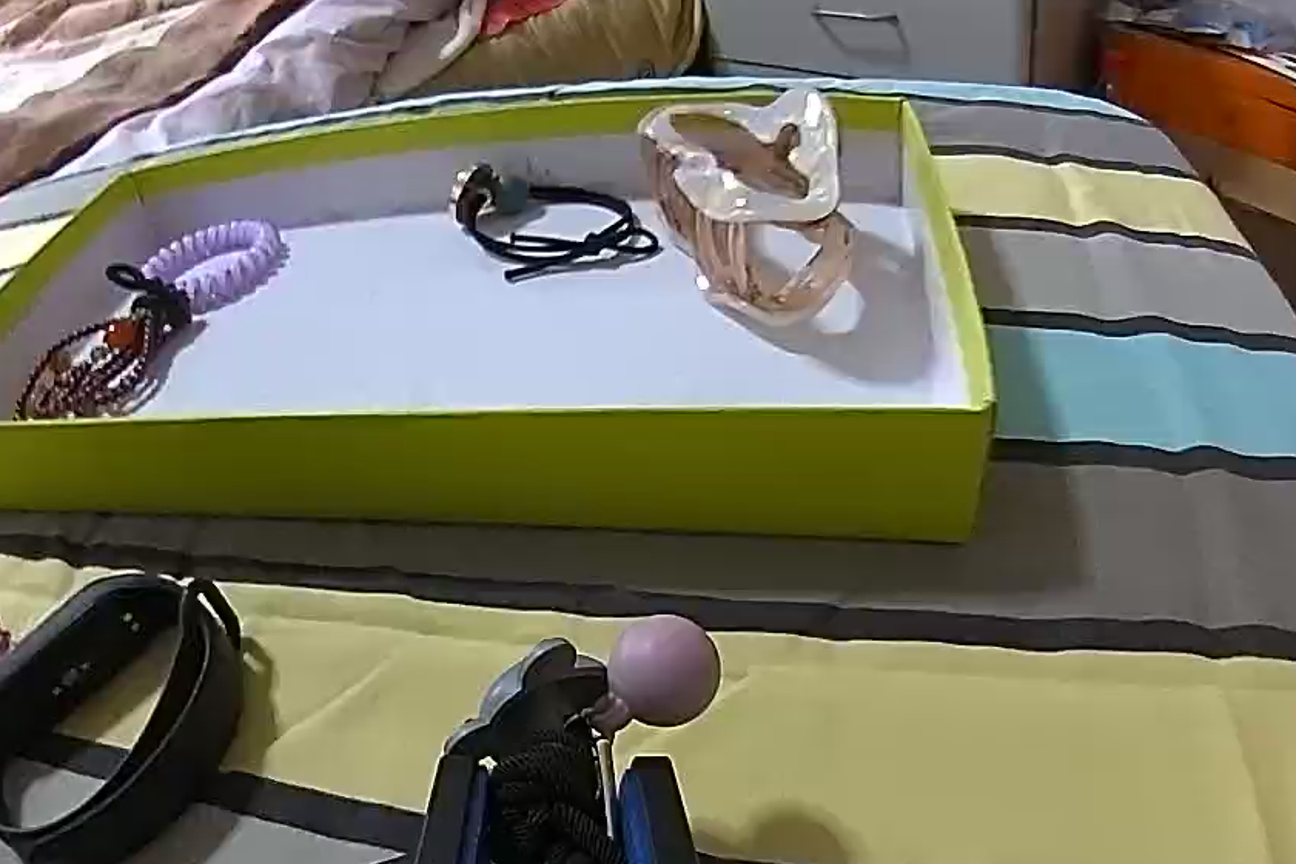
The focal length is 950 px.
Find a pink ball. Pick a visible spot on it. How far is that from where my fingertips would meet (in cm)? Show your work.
Where the fingertips would meet: pixel (553, 812), depth ≈ 12.9 cm
Pink ball: pixel (663, 676), depth ≈ 12.0 cm
Forward = object depth - fingertip depth = 12.0 - 12.9 = -0.9 cm
Right of the fingertips ≈ 1.4 cm
Down from the fingertips ≈ -2.0 cm
Straight-line distance = sqrt(forward^2 + right^2 + down^2) = sqrt((-0.9)^2 + 1.4^2 + (-2.0)^2) = 2.6 cm
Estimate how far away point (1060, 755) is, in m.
0.137
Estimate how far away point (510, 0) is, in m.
0.866
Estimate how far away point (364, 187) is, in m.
0.300
